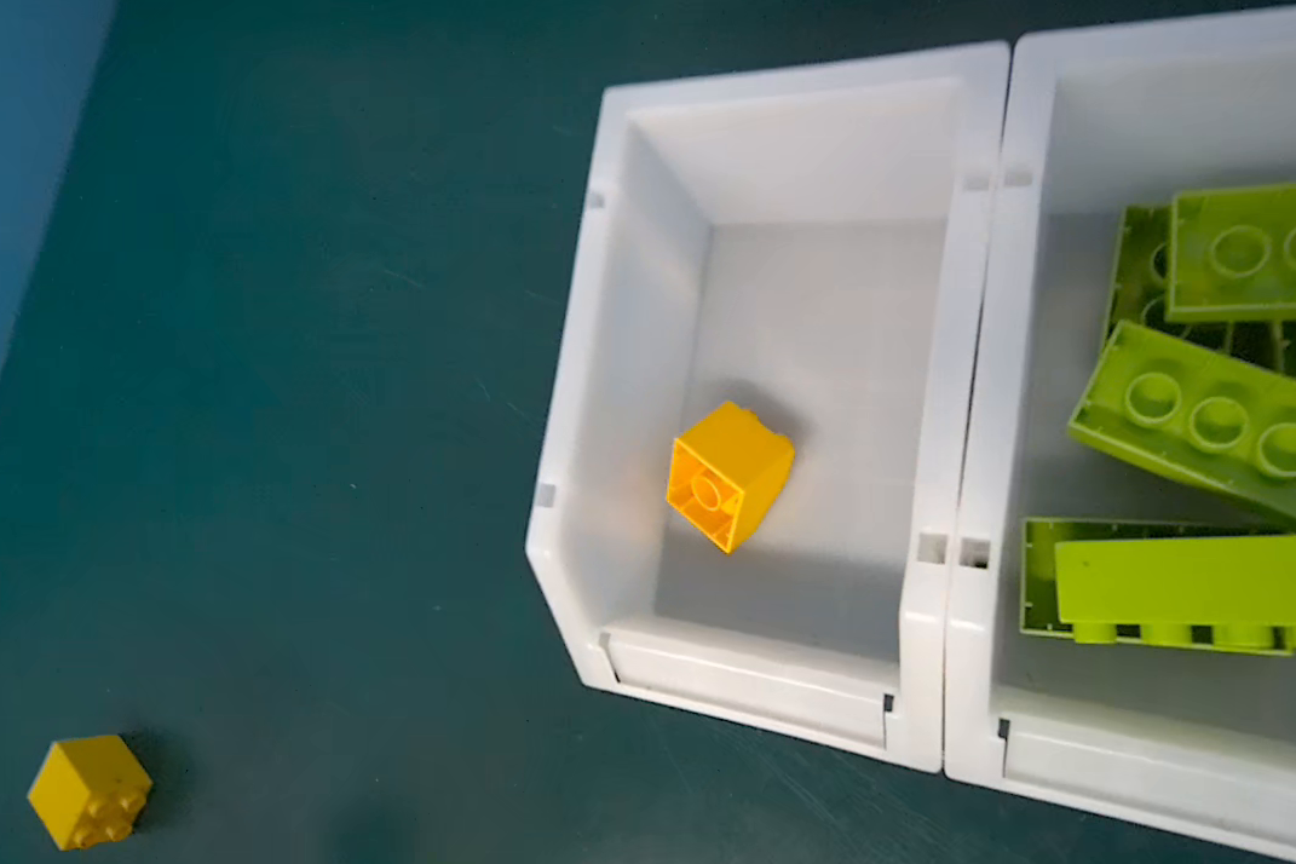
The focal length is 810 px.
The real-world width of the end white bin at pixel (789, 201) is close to 11.7 cm.
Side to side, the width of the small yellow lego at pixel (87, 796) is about 5.6 cm.
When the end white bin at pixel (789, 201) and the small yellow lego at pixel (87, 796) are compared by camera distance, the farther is the small yellow lego.
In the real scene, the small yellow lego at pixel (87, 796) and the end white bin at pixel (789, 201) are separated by 39.8 cm, point to point.
